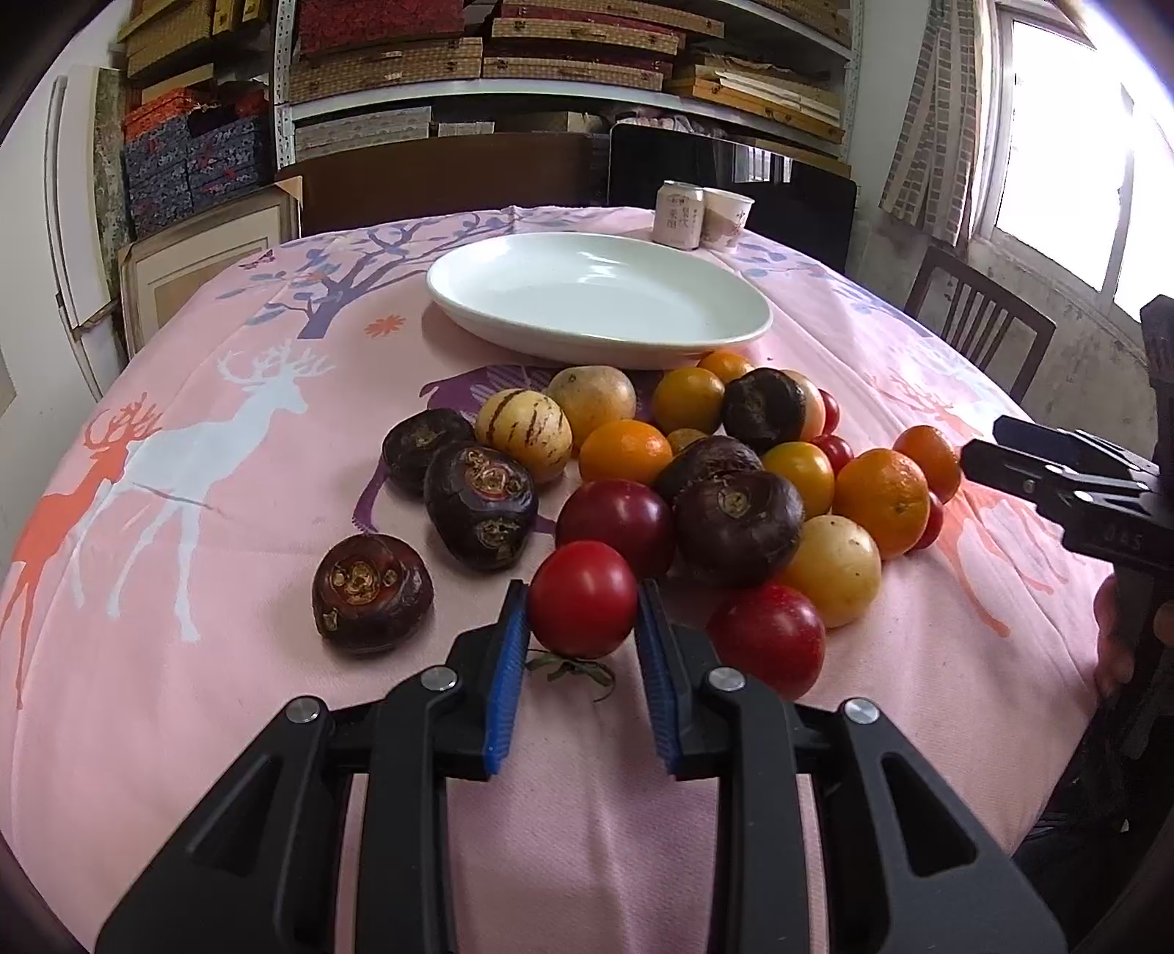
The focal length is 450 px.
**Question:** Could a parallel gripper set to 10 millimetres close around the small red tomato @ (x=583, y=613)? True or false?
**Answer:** false

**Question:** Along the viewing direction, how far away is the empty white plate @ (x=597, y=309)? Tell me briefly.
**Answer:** The z-distance from the camera to the empty white plate @ (x=597, y=309) is 32.6 centimetres.

